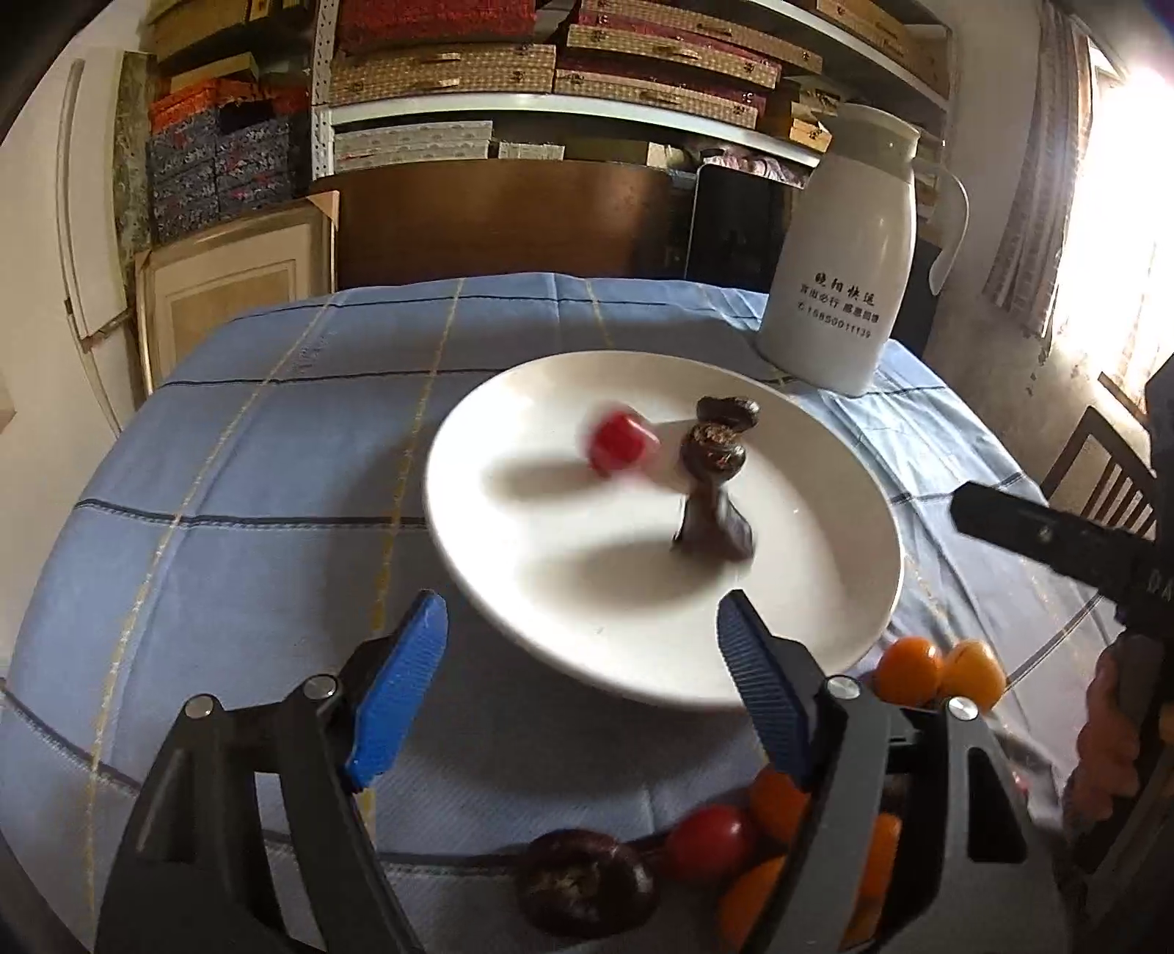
Estimate the camera-relative 3D coordinates of the white thermos jug. Units: m. Axes: x right, y down, z forward.
(0.239, -0.204, 0.320)
